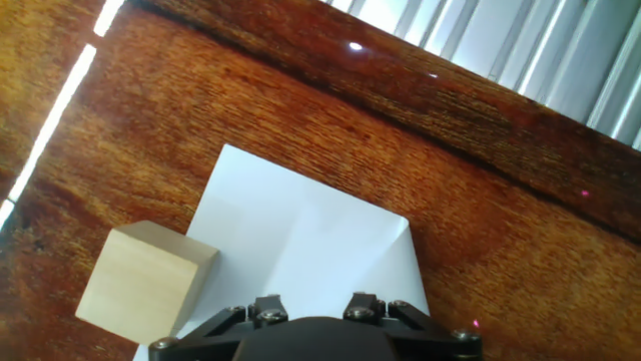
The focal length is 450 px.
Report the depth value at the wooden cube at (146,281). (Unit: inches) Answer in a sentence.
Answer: The wooden cube at (146,281) is at a depth of 11.2 inches.
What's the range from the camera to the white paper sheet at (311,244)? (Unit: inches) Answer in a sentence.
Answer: The white paper sheet at (311,244) lies at roughly 13.6 inches from the camera.
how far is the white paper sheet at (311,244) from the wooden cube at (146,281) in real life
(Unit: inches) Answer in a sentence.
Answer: Between the wooden cube at (146,281) and the white paper sheet at (311,244), the distance is 4.7 inches.
